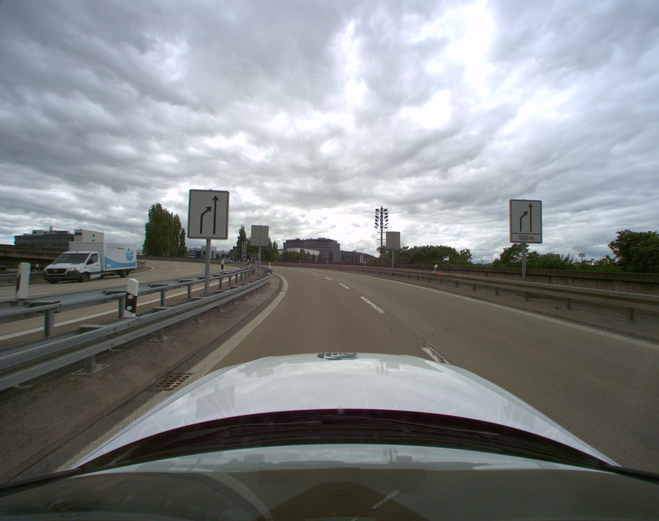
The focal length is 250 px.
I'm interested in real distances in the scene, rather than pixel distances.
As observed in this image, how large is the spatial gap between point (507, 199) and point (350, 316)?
7.51 meters

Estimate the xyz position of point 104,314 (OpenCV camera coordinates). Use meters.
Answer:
(-5.40, 1.27, 5.79)

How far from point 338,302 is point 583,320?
21.2ft

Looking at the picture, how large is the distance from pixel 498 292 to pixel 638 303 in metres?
4.83

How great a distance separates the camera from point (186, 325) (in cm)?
565

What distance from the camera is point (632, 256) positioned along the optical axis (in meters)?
44.3

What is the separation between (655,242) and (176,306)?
69.6 m

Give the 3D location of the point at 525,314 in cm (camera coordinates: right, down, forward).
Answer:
(492, 141, 635)

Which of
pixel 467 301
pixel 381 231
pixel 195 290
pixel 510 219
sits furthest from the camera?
pixel 381 231

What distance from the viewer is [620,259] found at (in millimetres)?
48985

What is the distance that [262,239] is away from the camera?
1855cm

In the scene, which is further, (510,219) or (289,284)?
(289,284)

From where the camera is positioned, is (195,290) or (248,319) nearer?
(248,319)

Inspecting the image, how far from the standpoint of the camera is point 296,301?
9328 millimetres

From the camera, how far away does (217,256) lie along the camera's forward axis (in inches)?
2326

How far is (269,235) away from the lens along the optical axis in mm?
18765

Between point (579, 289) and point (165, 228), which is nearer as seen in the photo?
point (579, 289)

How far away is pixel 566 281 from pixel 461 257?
39.5 m

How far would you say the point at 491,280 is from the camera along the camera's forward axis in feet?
30.8

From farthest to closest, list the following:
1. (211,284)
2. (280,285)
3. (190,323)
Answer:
(280,285) → (211,284) → (190,323)

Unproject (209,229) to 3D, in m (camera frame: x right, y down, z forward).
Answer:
(-4.11, -0.98, 8.12)

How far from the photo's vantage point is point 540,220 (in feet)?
29.9

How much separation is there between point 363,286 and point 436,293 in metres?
4.36
